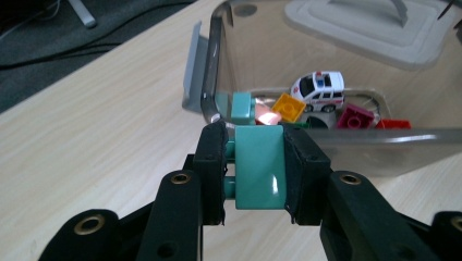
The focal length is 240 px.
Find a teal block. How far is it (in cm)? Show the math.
Pixel: (258, 146)
Edges: (260, 126), (260, 208)
Size in pixels = 208 - 126 = 82 px
Real size ≈ 3.3 cm
Depth = focal length × real size / size in pixels = 240 × 3.3 / 82 = 9.7 cm
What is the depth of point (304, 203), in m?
0.078
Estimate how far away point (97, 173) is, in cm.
29.2
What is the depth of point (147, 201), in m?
0.270
